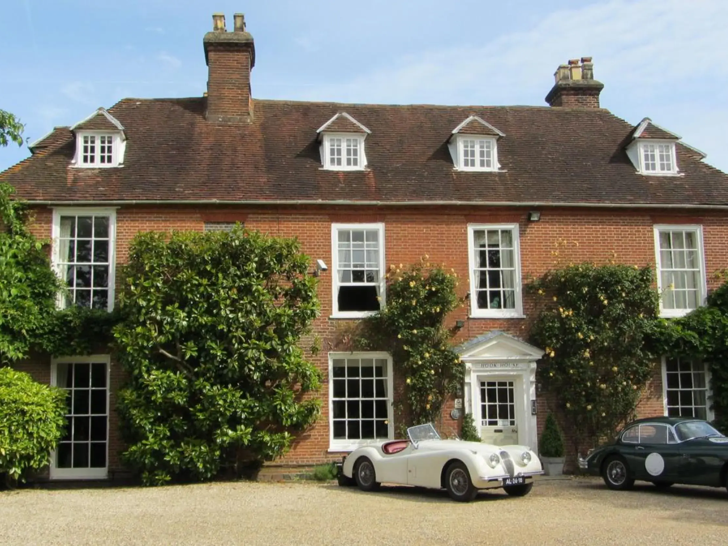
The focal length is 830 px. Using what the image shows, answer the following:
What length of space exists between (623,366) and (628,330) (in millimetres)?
761

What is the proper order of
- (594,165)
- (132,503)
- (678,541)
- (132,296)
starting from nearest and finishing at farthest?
(678,541) → (132,503) → (132,296) → (594,165)

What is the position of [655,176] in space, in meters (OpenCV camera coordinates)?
(6.91, -2.30, 19.54)

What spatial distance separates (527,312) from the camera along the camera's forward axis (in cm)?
1796

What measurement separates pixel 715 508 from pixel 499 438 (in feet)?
19.8

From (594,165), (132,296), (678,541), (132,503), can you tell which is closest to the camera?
(678,541)

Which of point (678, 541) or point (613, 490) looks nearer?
point (678, 541)

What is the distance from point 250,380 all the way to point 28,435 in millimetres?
4080

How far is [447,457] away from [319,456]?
484 cm

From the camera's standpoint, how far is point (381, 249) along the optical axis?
59.0ft

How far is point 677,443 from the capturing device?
1360cm

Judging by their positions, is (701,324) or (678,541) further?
(701,324)

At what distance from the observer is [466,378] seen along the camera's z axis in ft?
56.8

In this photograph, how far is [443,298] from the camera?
1735cm

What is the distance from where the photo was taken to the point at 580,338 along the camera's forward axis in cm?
1732

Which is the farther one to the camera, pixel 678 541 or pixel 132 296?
pixel 132 296

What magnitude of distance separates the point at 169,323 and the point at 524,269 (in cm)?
763

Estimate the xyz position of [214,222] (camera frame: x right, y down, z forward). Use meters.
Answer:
(-3.18, -1.09, 17.75)

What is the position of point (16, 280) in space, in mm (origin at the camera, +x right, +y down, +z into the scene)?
(-6582, 145, 15853)

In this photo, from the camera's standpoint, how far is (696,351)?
58.0 ft

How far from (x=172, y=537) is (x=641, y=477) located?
8010 mm

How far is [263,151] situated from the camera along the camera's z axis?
19331mm

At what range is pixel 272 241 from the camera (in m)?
16.4
